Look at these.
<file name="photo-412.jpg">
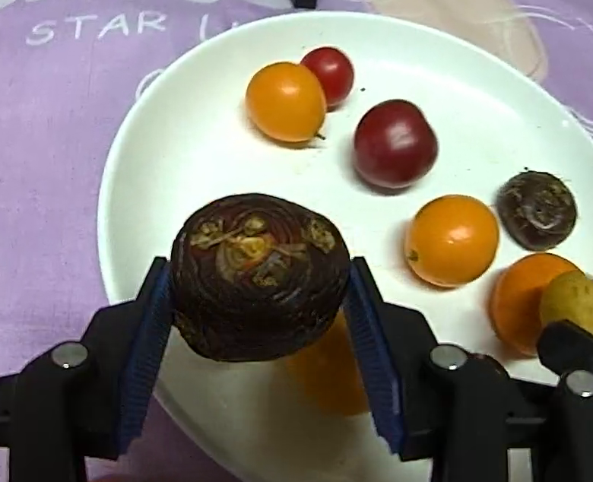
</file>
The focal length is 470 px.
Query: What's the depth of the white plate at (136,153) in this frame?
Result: 175 mm
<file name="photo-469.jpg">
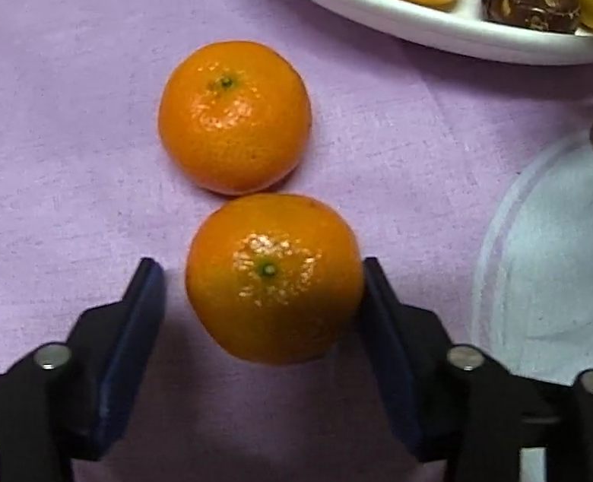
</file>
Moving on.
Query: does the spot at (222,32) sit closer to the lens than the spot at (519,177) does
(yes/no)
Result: no
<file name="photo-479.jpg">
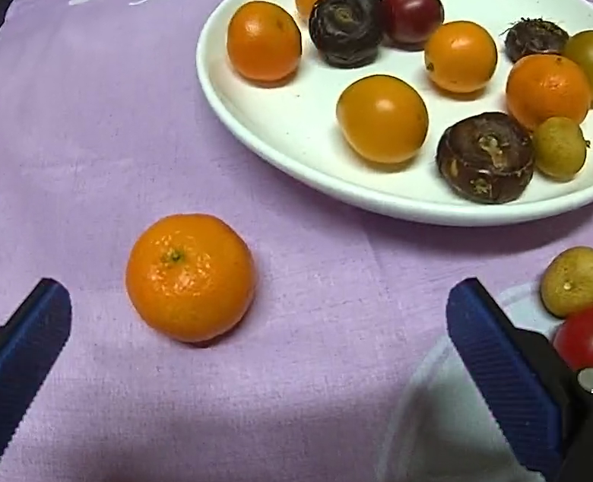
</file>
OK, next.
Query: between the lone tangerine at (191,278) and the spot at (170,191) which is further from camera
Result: the spot at (170,191)
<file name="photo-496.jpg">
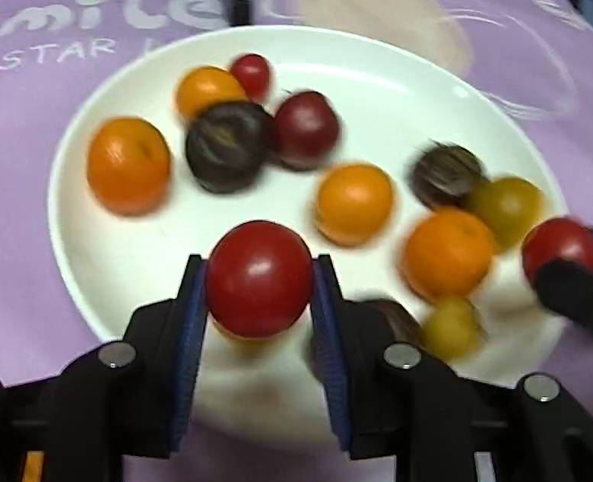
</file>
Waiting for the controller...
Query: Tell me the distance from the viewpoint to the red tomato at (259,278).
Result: 110 mm
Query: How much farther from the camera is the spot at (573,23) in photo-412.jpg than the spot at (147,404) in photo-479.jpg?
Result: 187 mm
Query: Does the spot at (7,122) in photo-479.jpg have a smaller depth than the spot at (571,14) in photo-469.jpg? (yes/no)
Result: no
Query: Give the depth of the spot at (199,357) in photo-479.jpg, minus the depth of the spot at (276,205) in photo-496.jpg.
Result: -69 mm
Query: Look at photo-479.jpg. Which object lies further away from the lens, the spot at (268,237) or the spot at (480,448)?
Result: the spot at (268,237)
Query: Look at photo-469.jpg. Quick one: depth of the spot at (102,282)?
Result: 130 mm
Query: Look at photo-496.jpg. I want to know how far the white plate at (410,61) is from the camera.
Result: 285 mm
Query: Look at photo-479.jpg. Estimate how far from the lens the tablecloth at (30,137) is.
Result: 233 mm
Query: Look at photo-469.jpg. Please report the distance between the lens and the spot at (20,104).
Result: 158 mm
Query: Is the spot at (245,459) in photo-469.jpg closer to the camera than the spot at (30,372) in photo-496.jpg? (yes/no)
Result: yes
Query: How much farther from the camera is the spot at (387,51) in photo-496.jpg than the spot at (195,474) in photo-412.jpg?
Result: 140 mm
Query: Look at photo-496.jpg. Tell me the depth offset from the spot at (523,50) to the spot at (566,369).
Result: -160 mm
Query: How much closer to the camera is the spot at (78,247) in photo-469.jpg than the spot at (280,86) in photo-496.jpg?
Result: 147 mm
